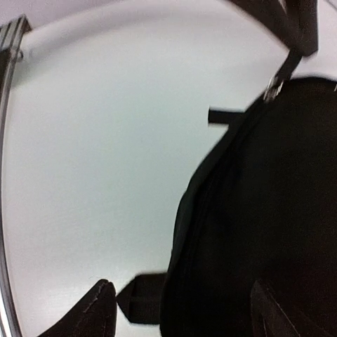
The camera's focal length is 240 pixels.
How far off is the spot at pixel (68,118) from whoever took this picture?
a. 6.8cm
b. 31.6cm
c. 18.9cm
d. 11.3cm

b.

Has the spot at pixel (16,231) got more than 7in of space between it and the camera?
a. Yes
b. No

a.

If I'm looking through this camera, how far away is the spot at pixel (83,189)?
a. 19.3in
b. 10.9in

b.

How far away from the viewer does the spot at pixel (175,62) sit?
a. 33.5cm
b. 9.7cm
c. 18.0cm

a.

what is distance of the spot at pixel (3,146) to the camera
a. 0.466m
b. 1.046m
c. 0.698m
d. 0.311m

d.

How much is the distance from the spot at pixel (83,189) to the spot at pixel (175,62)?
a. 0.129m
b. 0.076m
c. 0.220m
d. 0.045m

c.

